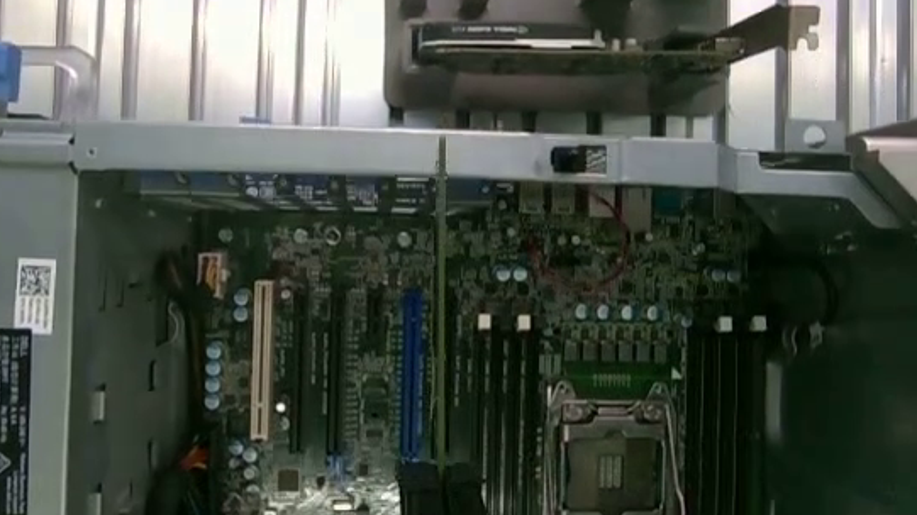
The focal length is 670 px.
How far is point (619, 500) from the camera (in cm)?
37.6
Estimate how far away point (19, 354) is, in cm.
22.6
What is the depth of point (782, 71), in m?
0.41
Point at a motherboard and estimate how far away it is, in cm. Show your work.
Location: (522, 359)
Endpoints: (205, 364), (687, 364)
Span in the image = 687 - 205 = 482 px
Actual span ≈ 27.2 cm
Distance = focal length * actual span / span in the image = 670 * 27.2 / 482 = 37.8 cm
